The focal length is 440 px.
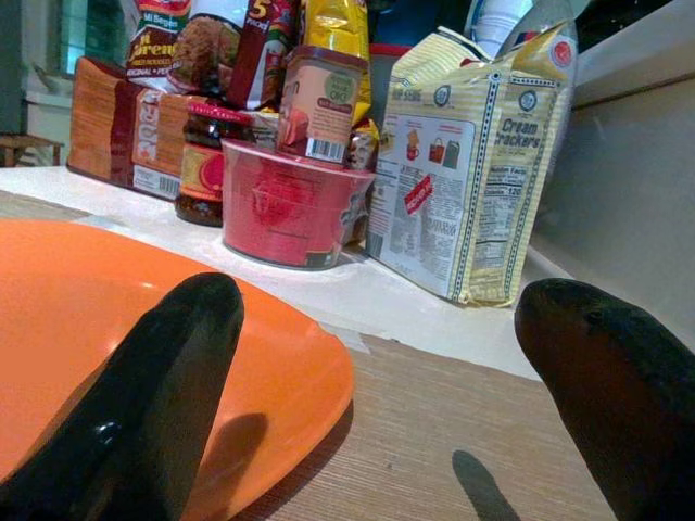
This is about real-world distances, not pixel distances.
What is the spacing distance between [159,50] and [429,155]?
1.002 feet

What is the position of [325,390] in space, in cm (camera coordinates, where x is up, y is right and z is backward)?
(-5.0, -0.8, -16.1)

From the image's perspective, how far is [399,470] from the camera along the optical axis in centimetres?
15.2

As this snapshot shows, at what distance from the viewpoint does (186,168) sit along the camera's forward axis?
40.8cm

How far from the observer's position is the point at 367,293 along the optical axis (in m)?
0.337

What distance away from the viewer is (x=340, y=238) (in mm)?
370

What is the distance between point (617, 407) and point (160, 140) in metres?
0.479

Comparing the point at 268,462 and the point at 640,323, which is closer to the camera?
the point at 640,323

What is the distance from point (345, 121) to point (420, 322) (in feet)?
0.524

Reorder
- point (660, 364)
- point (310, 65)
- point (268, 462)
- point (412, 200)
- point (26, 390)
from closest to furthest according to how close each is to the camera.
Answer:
point (660, 364) < point (268, 462) < point (26, 390) < point (310, 65) < point (412, 200)

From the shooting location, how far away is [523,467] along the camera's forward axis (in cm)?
17.0

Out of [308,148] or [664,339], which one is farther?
[308,148]

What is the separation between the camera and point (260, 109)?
45.4cm

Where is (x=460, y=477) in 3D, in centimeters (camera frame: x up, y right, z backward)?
(-8.0, 4.1, -15.7)

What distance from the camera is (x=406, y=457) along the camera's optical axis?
160 mm

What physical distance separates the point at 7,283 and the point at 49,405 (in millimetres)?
95

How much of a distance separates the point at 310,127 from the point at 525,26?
24.4cm

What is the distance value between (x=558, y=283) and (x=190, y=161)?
378mm

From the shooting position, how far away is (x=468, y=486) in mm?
153

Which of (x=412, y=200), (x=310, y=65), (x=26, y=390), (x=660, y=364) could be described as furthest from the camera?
(x=412, y=200)

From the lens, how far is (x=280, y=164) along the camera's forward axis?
31.9cm

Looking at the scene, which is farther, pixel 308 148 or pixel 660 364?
pixel 308 148

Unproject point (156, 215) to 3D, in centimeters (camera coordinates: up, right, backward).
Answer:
(3.9, -18.2, -41.5)
